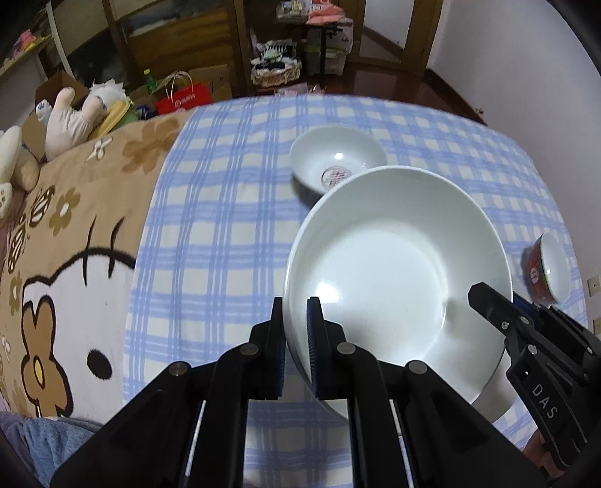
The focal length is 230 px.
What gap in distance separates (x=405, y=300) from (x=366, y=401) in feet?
0.394

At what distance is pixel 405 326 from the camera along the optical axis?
14.9 centimetres

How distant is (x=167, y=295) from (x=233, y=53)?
1291mm

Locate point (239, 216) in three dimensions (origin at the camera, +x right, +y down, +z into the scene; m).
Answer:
(-0.068, -0.034, 0.267)

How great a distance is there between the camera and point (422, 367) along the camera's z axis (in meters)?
0.062

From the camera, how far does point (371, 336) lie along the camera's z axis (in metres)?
0.148

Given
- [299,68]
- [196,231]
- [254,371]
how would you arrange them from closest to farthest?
[254,371]
[196,231]
[299,68]

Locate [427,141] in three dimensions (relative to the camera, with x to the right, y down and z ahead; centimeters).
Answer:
(22.3, -17.6, 32.4)

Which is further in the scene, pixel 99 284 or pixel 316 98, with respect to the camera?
pixel 316 98

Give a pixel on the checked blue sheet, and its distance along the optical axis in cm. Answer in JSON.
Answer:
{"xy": [225, 225], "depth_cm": 26.1}

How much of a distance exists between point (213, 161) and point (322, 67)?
1.152 metres

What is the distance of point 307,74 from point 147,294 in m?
1.496

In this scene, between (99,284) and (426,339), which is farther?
(99,284)

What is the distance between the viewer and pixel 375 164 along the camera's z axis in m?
0.261

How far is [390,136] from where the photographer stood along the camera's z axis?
32.2 cm

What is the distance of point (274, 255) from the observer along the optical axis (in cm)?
24.4

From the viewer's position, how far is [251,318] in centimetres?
21.7

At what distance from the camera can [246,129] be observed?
34.3 centimetres
